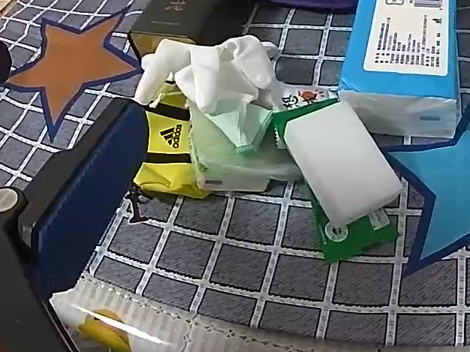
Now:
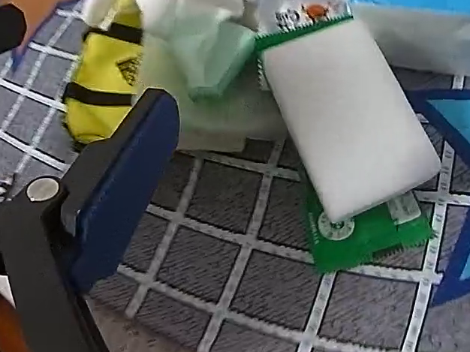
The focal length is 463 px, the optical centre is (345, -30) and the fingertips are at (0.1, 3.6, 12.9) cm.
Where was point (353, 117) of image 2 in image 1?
[347, 163]
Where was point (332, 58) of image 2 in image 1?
[330, 126]
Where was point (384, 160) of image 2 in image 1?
[369, 190]
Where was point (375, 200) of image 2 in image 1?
[361, 214]
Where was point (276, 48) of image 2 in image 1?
[293, 121]
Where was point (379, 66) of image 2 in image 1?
[361, 131]
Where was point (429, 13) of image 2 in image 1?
[389, 96]
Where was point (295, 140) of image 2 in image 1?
[308, 180]
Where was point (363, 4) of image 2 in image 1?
[347, 91]
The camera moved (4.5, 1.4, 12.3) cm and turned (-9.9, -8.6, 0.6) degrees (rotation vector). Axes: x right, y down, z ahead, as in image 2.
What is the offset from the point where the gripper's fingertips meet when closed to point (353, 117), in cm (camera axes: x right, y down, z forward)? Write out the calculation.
In image 1: (347, 163)
Lens distortion: large, but it has little effect on this depth
Corrected for the turn = (347, 163) rotated by (9.9, 8.6, -0.6) degrees = (417, 76)
Disparity in x = 417 − 353 = 64 px
Pixels from centre = 417 − 345 = 72 px
Depth = (focal length × move right − pixels from centre × move ahead) ÷ disparity = (463 × 4.5 − 72 × 12.3) ÷ 64 = (2083.5 − 885.6) ÷ 64 = 1197.9 ÷ 64 = 18.7 cm
Right of the camera ≈ 0.3 cm
Down from the camera ≈ 6.1 cm
Offset = (right, down, depth) − fingertips = (0.3, 6.1, 18.7) − (0.1, 3.6, 12.9) = (0.2, 2.5, 5.8) cm
Between the fingers? no
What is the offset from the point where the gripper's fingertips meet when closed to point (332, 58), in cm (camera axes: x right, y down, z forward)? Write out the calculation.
In image 1: (330, 126)
Lens distortion: small
Corrected for the turn = (330, 126) rotated by (9.9, 8.6, -0.6) degrees = (400, 41)
Disparity in x = 400 − 332 = 68 px
Pixels from centre = 400 − 345 = 55 px
Depth = (focal length × move right − pixels from centre × move ahead) ÷ disparity = (463 × 4.5 − 55 × 12.3) ÷ 68 = (2083.5 − 676.5) ÷ 68 = 1407 ÷ 68 = 20.7 cm
Right of the camera = (x − centre x) × depth ÷ focal length = (332 − 345) × 20.7 ÷ 463 = -0.6 cm
Down from the camera = (y − centre y) × depth ÷ focal length = (58 − (-30)) × 20.7 ÷ 463 = 3.9 cm
Offset = (right, down, depth) − fingertips = (-0.6, 3.9, 20.7) − (0.1, 3.6, 12.9) = (-0.7, 0.3, 7.8) cm
Between the fingers? no
